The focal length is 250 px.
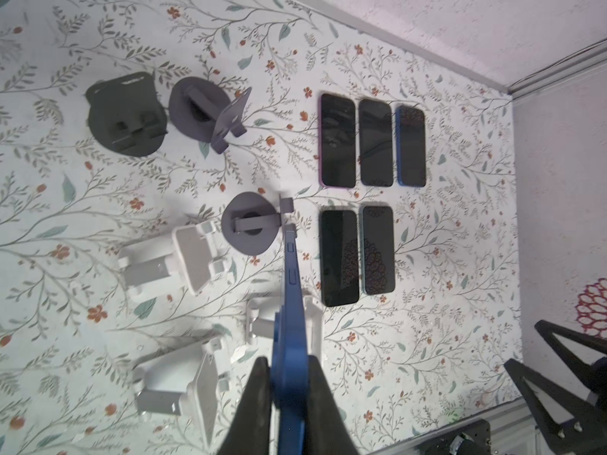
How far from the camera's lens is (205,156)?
342mm

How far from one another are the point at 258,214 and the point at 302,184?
0.295ft

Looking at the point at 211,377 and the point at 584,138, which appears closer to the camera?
the point at 211,377

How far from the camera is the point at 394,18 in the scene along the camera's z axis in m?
0.52

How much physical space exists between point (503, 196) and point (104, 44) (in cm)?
83.1

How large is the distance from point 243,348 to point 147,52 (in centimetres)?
39.1

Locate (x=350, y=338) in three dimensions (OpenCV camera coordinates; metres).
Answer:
(0.077, 0.176, 0.436)

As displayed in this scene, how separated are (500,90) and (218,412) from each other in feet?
3.04

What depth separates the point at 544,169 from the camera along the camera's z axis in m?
0.69

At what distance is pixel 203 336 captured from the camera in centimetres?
33.0

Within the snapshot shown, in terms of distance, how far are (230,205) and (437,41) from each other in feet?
1.90

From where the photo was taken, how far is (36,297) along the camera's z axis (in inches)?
10.07

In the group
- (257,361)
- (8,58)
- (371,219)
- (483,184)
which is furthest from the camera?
(483,184)

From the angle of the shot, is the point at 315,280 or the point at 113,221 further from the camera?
the point at 315,280

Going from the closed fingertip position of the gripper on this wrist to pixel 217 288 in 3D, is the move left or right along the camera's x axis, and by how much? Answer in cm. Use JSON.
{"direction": "left", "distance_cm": 11.2}

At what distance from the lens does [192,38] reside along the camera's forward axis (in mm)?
342

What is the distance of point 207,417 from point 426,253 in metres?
0.46

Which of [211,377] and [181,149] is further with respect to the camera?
[181,149]

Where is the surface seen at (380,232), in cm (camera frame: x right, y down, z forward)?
(13.5, 0.9, 46.6)

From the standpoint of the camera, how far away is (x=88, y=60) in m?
0.29

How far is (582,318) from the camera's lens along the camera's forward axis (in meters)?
0.62

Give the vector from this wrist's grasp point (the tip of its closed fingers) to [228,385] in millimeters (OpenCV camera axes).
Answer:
(-94, 147, 240)

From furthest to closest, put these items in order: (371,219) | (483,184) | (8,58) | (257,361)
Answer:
(483,184) → (371,219) → (8,58) → (257,361)

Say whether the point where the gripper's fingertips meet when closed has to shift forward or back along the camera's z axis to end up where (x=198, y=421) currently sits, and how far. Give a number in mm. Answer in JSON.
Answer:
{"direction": "forward", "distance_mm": 152}

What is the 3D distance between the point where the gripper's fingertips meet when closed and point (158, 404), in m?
0.26

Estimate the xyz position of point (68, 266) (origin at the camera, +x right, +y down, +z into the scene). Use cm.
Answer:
(-26.3, 4.1, 27.0)

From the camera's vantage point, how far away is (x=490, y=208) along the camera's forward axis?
2.076 ft
